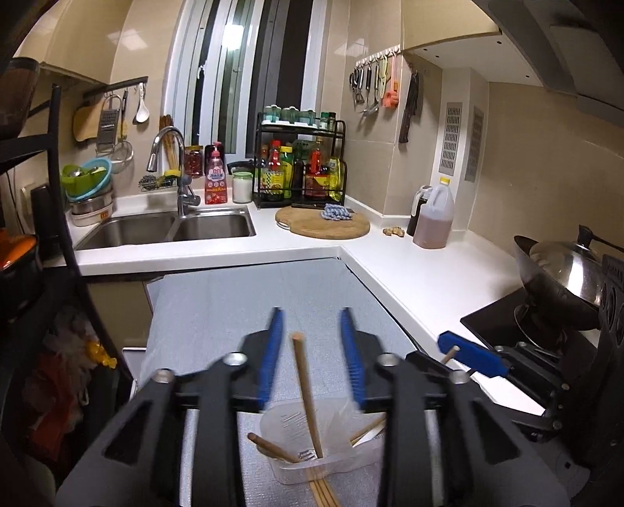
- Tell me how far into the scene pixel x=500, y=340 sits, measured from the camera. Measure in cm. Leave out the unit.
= 34.6
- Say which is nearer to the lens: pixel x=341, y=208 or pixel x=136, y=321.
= pixel x=136, y=321
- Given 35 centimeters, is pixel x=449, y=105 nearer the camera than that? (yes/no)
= No
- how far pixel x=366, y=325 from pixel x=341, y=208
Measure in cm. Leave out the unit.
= 53.6
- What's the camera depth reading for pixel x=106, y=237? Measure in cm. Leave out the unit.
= 73.4
